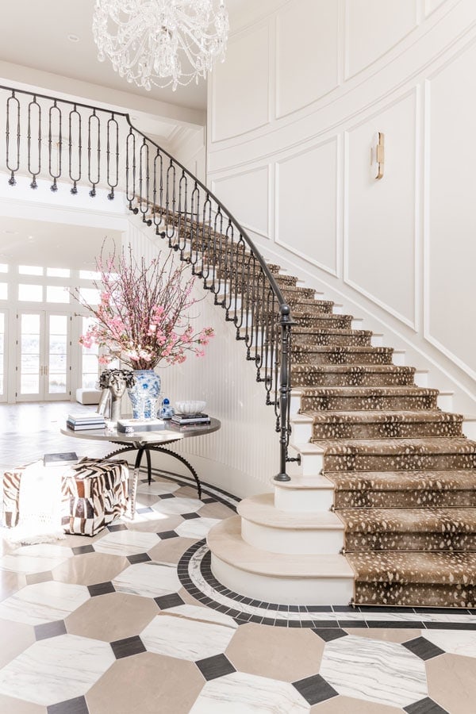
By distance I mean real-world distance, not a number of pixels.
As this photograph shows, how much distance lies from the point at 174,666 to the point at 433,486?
172 centimetres

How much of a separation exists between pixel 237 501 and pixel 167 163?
8148 mm

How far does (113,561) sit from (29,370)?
9.85m

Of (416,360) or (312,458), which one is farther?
(416,360)

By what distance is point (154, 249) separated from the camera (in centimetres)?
528

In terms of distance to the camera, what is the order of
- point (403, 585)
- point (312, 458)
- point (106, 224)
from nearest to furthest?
point (403, 585), point (312, 458), point (106, 224)

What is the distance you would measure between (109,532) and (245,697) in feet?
5.90

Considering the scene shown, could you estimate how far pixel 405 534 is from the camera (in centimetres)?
252

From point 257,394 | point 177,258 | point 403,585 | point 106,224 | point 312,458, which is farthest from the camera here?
point 106,224

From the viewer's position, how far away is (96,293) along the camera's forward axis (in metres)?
12.7

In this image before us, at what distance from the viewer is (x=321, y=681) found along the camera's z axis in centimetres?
178

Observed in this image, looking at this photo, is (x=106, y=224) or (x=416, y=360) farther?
(x=106, y=224)

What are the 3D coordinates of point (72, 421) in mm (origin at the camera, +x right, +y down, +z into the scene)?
(-1242, 485, 3559)

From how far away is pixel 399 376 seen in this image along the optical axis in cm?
402

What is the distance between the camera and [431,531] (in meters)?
2.52

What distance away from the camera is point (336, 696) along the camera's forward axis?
5.60ft

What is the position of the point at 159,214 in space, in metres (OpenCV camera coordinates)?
(-0.89, -1.62, 5.38)

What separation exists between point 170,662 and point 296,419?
1677 millimetres

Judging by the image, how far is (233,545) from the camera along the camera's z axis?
2.61m

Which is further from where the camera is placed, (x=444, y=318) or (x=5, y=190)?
(x=5, y=190)

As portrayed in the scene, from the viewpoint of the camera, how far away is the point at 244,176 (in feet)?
20.8

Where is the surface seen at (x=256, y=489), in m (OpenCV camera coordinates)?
(0.15, 1.06, 3.82)

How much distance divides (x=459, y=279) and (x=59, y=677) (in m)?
3.62
